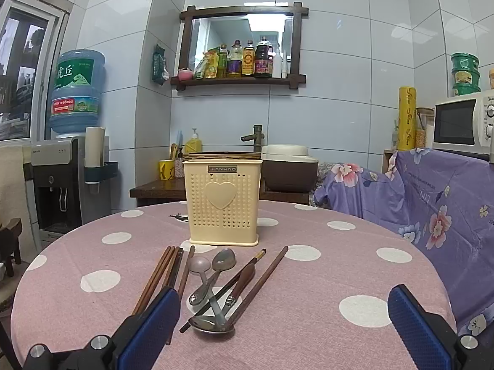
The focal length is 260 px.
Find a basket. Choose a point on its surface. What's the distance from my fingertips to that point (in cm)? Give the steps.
Where the fingertips would meet: at (285, 285), depth ≈ 12.9 cm
Basket: at (220, 182), depth ≈ 44.6 cm
Ahead = object depth - fingertip depth = 44.6 - 12.9 = 31.7 cm
Right of the fingertips ≈ -11.1 cm
Down from the fingertips ≈ -9.2 cm
Straight-line distance = √(ahead² + right² + down²) = √(31.7² + (-11.1)² + (-9.2)²) = 34.8 cm
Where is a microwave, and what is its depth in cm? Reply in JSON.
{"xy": [463, 119], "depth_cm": 80.5}
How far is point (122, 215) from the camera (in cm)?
62.8
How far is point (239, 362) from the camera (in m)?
0.206
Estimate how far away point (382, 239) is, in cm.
54.2
